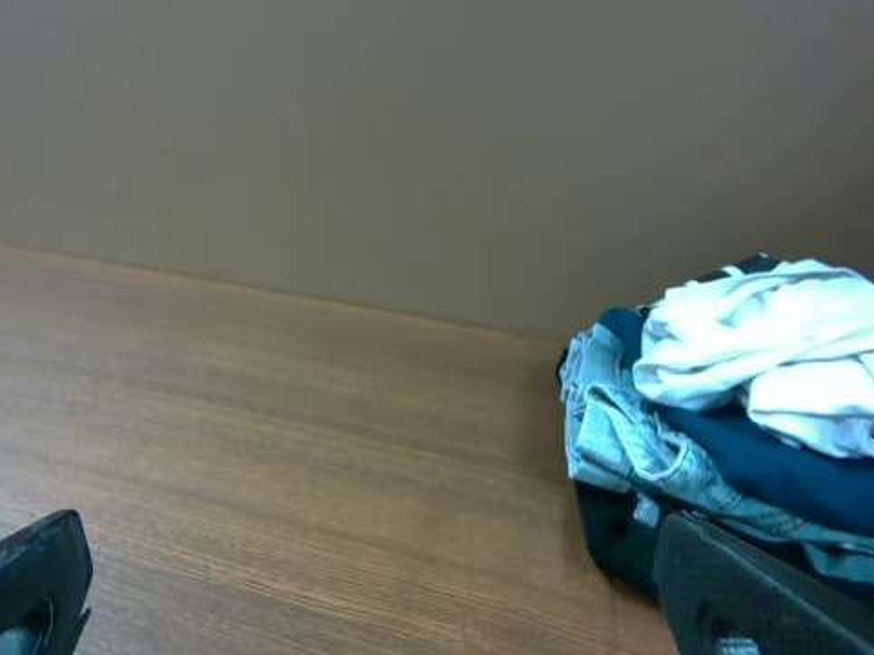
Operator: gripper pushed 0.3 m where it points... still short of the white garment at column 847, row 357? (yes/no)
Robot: no
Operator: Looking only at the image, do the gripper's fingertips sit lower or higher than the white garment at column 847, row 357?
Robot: lower
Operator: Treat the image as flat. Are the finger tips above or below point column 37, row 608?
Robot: above
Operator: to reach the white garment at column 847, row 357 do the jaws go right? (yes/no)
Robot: yes
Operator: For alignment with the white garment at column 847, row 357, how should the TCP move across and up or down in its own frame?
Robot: right 0.260 m; down 0.082 m
